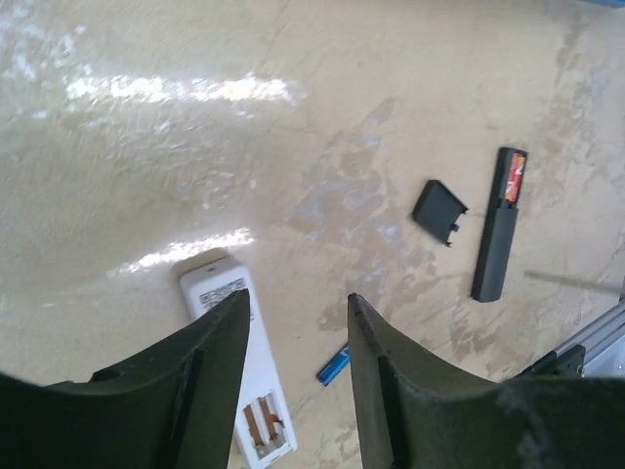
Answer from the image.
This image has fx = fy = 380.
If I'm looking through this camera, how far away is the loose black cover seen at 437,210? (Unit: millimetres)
Its depth is about 314 mm.
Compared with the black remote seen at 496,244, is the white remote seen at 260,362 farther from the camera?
Nope
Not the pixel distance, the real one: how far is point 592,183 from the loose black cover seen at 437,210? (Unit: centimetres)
30.0 cm or so.
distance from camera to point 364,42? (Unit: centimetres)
Point 364,42 sits about 24.4 cm away.
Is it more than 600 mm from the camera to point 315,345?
Nope
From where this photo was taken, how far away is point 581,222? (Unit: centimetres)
Its depth is about 48.4 cm.
